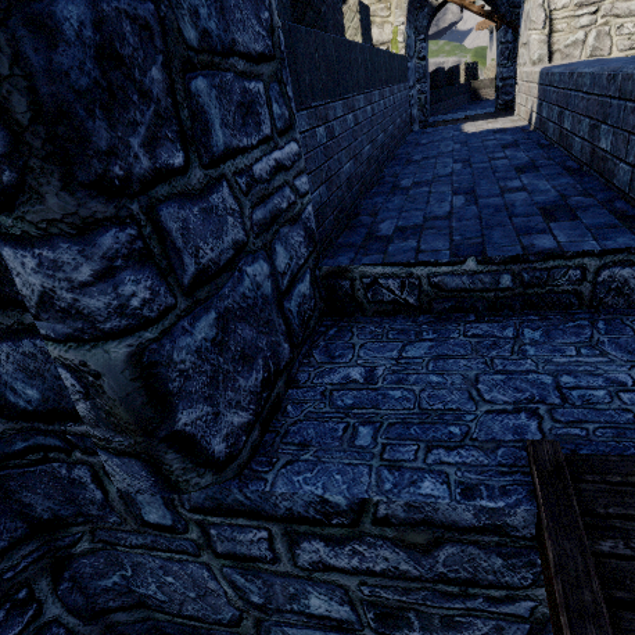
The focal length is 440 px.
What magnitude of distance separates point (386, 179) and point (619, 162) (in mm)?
3191

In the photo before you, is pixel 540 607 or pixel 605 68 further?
pixel 605 68

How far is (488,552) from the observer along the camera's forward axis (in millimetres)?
2053

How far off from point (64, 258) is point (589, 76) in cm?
592

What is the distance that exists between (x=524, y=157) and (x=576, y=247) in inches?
155

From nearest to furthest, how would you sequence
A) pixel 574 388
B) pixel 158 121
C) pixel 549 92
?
pixel 158 121, pixel 574 388, pixel 549 92

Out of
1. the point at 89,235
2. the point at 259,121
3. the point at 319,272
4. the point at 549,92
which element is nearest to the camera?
the point at 89,235

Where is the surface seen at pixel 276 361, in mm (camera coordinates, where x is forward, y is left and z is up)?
(2812, 253, -289)

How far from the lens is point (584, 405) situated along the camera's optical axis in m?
2.38

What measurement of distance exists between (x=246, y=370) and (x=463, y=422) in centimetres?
125

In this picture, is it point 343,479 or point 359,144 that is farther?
point 359,144

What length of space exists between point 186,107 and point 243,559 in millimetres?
2443

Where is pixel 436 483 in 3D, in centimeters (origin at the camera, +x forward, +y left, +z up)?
(209, -59, -82)

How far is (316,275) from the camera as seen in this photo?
3678 millimetres

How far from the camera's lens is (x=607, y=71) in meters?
4.57

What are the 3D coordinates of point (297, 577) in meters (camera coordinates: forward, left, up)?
(2.56, 0.12, -1.58)

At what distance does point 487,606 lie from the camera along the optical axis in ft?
7.39

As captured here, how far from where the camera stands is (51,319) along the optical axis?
5.48ft

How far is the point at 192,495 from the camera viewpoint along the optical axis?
2430mm

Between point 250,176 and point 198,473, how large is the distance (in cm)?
161

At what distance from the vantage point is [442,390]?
2721 mm

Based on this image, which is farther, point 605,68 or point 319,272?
point 605,68

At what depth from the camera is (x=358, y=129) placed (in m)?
5.62
